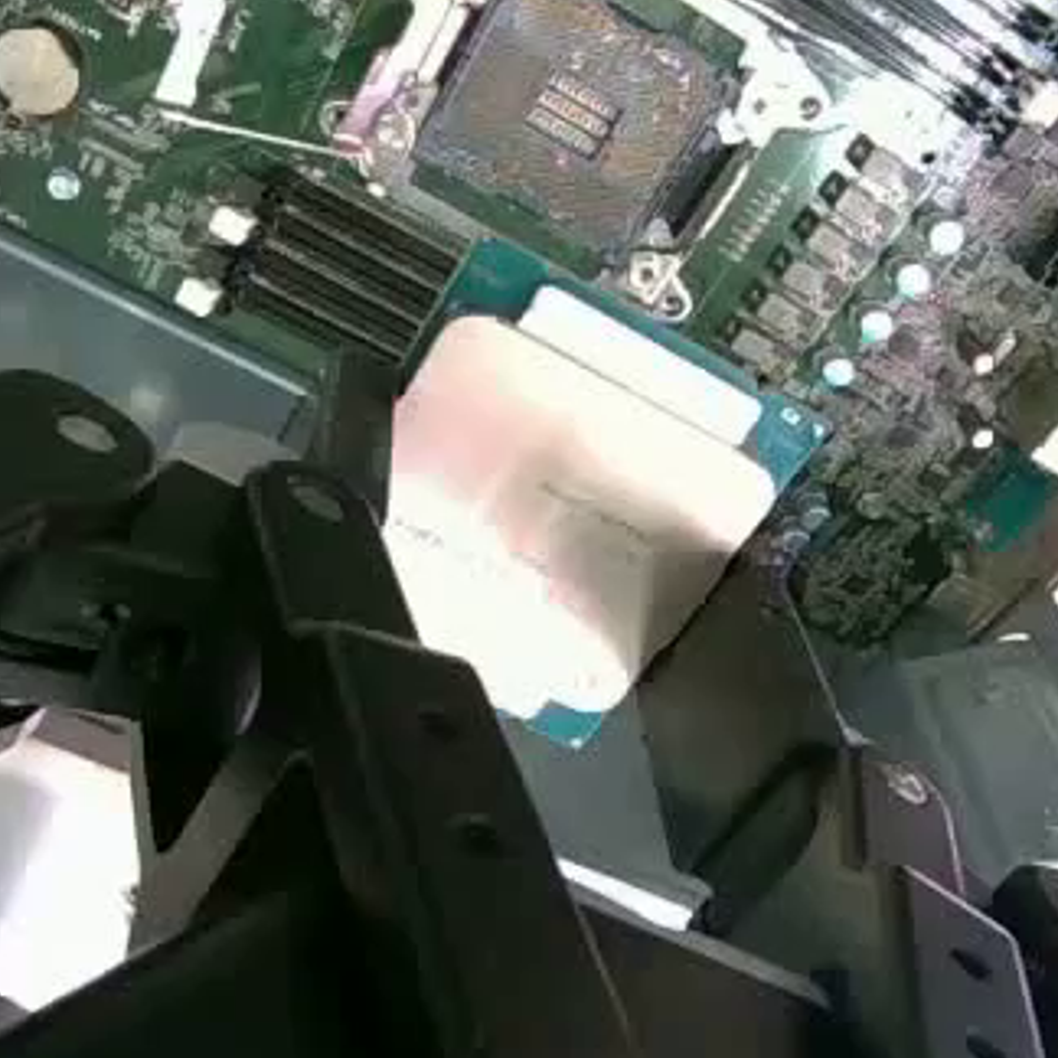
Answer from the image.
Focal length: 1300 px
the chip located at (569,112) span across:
5.7 cm
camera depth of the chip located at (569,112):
29.8 cm
